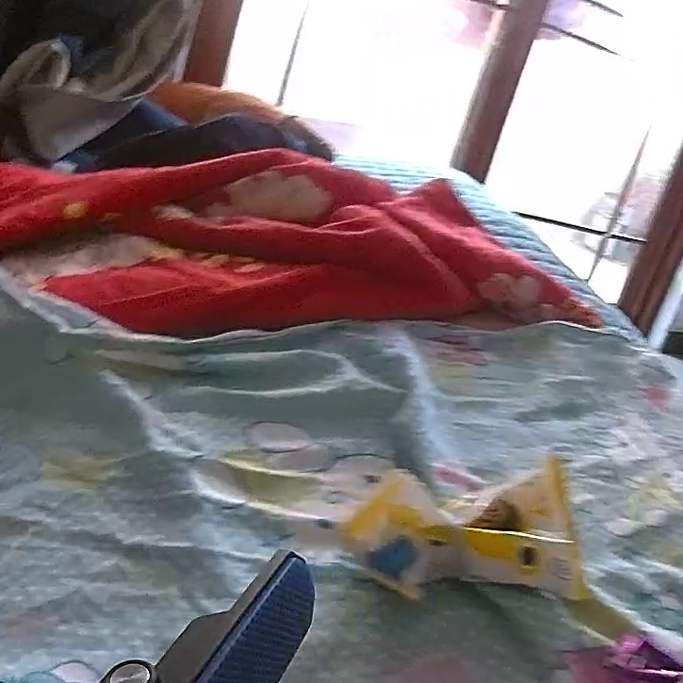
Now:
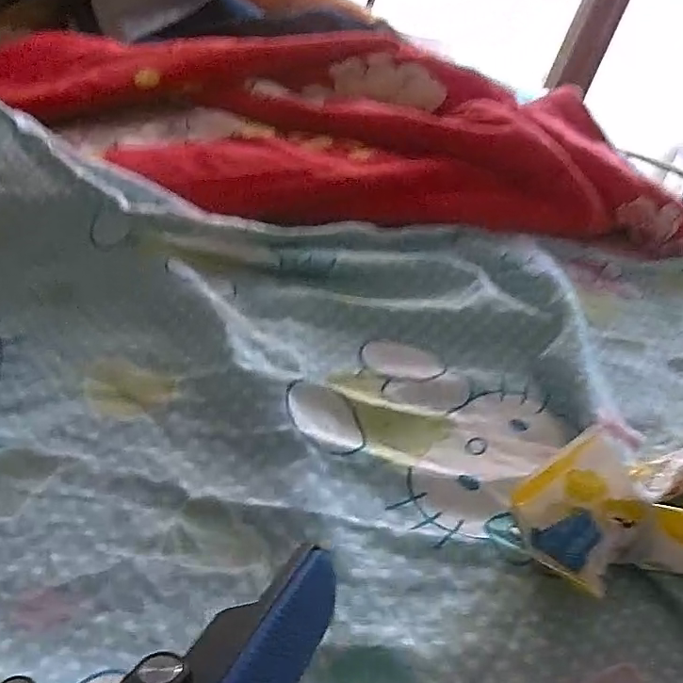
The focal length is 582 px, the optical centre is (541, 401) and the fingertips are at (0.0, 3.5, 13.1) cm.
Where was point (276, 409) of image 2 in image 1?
[182, 478]
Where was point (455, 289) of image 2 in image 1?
[323, 375]
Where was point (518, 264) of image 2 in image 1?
[379, 349]
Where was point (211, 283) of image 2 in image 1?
[134, 387]
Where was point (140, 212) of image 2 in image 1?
[76, 333]
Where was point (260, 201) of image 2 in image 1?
[170, 316]
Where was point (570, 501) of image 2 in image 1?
[392, 529]
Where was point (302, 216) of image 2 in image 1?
[203, 326]
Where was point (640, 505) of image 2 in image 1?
[449, 529]
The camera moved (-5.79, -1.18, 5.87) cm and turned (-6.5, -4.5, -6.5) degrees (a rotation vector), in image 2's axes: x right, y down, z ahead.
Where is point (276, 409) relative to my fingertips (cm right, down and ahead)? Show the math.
Match in image 1: (182, 478)
Lens distortion: too large to triangulate
Depth ≈ 18.5 cm
Right of the camera ≈ -9.1 cm
Down from the camera ≈ 0.3 cm
From the fingertips = (right, down, depth) − fingertips = (-9.1, 0.3, 18.5) − (0.0, 3.5, 13.1) = (-9.1, -3.2, 5.4) cm
If I closed now, would that point be between the fingertips? no
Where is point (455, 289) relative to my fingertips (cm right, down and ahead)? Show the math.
Match in image 1: (323, 375)
Lens distortion: too large to triangulate
Depth ≈ 27.8 cm
Right of the camera ≈ -4.2 cm
Down from the camera ≈ -5.5 cm
From the fingertips = (right, down, depth) − fingertips = (-4.2, -5.5, 27.8) − (0.0, 3.5, 13.1) = (-4.2, -9.0, 14.7) cm
If I closed now, would that point be between the fingertips? no
